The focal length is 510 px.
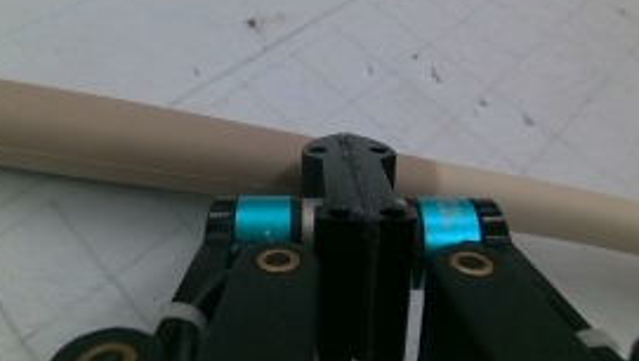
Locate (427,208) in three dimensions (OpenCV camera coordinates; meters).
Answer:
(0.017, 0.004, 0.081)

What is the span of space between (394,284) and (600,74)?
135mm

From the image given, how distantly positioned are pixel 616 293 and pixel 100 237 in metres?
0.121

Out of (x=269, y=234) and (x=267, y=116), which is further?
(x=267, y=116)

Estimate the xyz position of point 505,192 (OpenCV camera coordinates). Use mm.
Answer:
(37, 2, 103)

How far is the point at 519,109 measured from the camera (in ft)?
0.511

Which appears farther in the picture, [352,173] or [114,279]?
[114,279]

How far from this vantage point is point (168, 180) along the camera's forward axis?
0.334 ft

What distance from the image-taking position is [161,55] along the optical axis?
0.473 feet

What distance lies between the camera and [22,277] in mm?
104

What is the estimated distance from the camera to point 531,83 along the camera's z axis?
0.537 ft

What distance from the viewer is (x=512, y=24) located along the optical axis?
0.588 feet

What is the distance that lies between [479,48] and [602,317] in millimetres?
91

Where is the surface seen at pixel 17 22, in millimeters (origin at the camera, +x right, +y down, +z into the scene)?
(-88, -46, 142)

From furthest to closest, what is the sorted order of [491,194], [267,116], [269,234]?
[267,116] → [491,194] → [269,234]

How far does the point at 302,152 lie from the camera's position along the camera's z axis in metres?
0.092

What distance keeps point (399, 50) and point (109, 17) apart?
0.090 meters

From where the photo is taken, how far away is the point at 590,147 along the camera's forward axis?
0.152 metres

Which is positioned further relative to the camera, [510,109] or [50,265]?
[510,109]

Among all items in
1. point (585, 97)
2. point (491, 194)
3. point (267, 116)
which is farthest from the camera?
point (585, 97)

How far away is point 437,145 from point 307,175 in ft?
0.203

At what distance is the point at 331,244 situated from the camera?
0.076 meters
